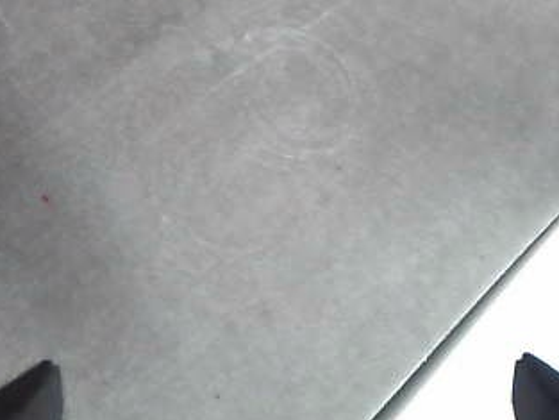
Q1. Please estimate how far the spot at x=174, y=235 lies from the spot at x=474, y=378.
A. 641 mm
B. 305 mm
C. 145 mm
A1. C

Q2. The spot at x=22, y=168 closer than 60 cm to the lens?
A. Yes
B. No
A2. A

